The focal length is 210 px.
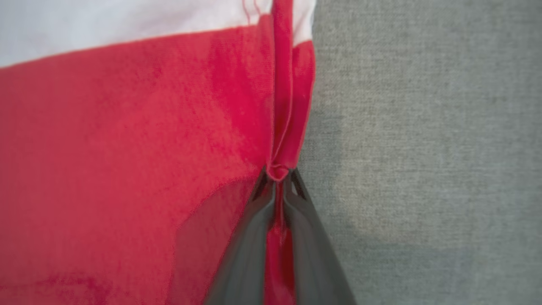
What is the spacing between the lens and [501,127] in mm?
91

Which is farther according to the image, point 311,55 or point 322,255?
point 311,55

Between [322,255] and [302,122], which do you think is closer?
[322,255]

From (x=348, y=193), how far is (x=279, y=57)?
0.221 feet

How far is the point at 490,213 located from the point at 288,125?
0.346 feet

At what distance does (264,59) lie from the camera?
8.7 centimetres

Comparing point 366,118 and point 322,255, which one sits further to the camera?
point 366,118

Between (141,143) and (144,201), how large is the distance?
0.03 metres

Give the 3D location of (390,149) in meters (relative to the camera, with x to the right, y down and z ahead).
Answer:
(0.054, -0.001, 0.094)

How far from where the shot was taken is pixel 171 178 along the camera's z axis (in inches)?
3.71

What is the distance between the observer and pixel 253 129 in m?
0.09

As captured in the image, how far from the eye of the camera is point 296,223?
69mm

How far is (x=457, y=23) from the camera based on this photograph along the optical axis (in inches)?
3.48

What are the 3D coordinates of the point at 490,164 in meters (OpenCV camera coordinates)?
(0.102, 0.006, 0.092)

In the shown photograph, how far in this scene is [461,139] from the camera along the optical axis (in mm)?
92

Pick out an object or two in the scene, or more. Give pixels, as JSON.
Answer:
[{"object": "garment", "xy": [127, 127]}]

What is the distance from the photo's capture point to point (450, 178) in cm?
9.4

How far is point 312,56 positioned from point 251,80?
2.8 centimetres
